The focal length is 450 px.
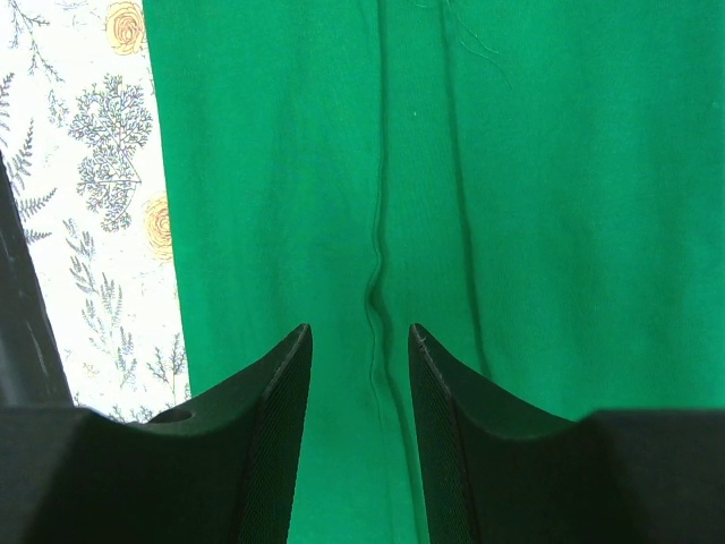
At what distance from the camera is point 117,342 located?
0.864ft

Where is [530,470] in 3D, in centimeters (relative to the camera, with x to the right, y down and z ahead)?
(1.8, 2.1, 4.7)

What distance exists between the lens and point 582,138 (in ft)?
0.553

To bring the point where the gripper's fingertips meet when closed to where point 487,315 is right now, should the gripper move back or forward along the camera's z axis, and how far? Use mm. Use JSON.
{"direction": "forward", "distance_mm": 36}

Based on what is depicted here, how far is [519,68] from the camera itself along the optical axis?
0.565 ft

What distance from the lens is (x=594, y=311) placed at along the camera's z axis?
17.2cm

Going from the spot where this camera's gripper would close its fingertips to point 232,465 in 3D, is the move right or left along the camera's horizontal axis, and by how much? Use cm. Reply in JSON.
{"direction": "left", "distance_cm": 1.6}

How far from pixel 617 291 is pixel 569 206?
0.122ft

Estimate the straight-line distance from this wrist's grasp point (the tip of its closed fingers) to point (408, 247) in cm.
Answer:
6.2

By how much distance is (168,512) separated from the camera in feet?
0.160

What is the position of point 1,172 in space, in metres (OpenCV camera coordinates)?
(-0.226, -0.065, 0.275)

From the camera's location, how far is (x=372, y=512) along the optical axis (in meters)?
0.220

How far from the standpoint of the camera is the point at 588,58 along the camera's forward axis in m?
0.164

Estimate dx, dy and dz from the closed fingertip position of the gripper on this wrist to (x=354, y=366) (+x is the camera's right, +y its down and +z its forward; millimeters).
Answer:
(-3, 24, 64)

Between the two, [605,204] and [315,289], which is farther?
[315,289]

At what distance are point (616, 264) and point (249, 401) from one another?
148mm

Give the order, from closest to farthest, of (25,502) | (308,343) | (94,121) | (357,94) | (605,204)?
(25,502) < (308,343) < (605,204) < (357,94) < (94,121)

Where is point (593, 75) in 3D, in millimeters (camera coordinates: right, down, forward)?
(86, -75, 164)

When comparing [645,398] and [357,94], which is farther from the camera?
[357,94]

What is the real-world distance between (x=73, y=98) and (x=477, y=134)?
0.743 ft

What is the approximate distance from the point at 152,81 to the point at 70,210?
9.4cm

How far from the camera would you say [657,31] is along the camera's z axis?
0.156 metres

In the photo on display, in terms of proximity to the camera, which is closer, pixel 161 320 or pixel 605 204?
pixel 605 204

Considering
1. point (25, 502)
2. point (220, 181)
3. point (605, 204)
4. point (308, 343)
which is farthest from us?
point (220, 181)

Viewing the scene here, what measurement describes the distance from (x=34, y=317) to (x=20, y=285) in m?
0.023

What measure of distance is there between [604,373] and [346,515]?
142mm

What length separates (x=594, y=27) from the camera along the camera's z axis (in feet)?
0.531
